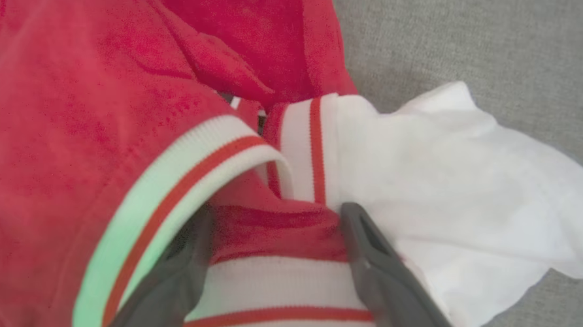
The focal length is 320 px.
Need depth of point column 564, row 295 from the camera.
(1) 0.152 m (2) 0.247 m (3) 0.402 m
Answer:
1
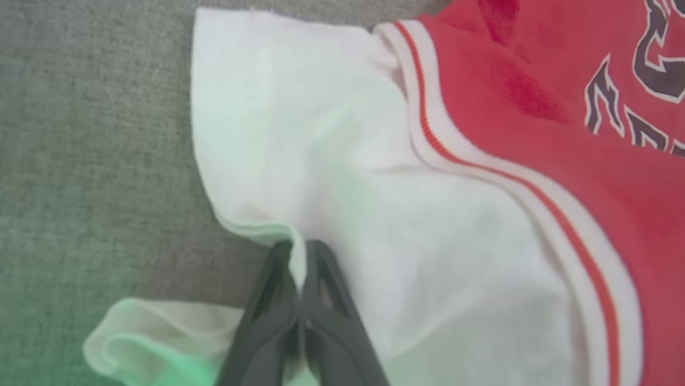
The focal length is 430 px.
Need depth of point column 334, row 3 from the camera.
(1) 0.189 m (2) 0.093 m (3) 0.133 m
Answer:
3
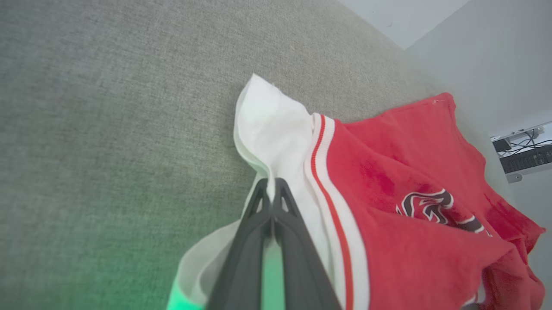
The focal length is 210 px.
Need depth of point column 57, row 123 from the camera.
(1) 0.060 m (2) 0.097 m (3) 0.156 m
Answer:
2
